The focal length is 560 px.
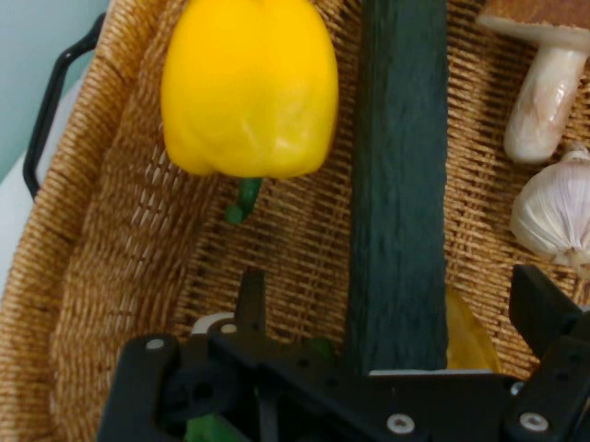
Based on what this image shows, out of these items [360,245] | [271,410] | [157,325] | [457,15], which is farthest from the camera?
[457,15]

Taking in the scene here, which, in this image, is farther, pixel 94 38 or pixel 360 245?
pixel 94 38

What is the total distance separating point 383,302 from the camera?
19.1 cm

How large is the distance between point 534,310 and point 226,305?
0.481 feet

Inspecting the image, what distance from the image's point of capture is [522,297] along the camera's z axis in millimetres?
178

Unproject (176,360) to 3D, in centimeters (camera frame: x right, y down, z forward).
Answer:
(-2.7, 3.2, 12.8)

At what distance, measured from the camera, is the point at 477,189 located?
0.890 feet

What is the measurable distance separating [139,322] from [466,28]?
0.716 ft

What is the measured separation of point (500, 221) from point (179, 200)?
155mm

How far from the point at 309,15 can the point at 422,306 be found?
12.4cm

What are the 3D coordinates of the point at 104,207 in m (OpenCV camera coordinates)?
(-0.081, -0.005, 0.237)

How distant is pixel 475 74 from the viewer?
0.283 metres

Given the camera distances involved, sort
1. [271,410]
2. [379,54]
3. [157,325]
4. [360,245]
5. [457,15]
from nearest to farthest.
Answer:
1. [271,410]
2. [360,245]
3. [379,54]
4. [157,325]
5. [457,15]

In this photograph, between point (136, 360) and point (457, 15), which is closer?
point (136, 360)

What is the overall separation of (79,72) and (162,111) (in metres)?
0.110

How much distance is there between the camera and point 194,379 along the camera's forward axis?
12.8 cm

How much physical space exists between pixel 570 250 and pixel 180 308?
175 millimetres

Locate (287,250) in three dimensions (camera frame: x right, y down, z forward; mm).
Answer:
(-4, 15, 273)

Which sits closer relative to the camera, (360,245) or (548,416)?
(548,416)

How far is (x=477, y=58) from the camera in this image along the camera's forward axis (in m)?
0.284

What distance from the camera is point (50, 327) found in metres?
0.221

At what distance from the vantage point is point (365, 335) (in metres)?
0.186

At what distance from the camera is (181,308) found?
0.269m
